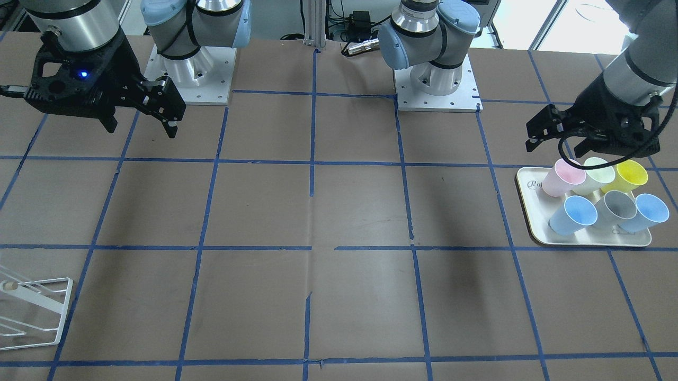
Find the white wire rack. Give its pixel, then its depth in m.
(33, 313), 0.743 m
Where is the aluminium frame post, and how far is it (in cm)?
(314, 10), 108.9 cm
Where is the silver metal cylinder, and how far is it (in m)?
(368, 45), 1.175 m
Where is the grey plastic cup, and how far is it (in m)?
(614, 209), 0.884 m
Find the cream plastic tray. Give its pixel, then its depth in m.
(536, 207), 0.936 m
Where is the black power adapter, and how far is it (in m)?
(359, 24), 2.224 m
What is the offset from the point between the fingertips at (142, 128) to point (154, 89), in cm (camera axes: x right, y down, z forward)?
6.4, -3.5, -9.0
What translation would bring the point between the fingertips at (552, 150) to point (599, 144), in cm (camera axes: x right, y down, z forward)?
-3.4, 1.1, -16.9
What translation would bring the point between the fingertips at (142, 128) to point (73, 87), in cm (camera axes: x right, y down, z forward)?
2.3, -1.3, -17.7
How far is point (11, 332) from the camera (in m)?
0.720
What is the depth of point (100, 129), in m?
0.991
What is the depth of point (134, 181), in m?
0.919
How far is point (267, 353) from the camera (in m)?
0.739
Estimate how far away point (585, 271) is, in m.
0.861
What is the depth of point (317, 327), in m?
0.766
